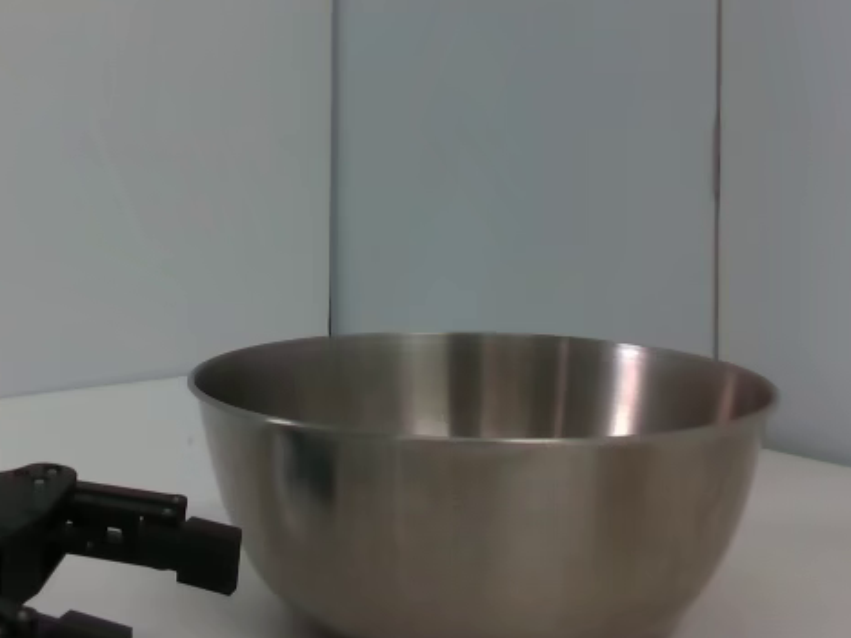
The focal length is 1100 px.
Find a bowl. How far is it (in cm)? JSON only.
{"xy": [497, 493], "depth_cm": 35.5}
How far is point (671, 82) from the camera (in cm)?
75.1
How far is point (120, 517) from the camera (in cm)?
34.0
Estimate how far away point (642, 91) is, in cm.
76.8
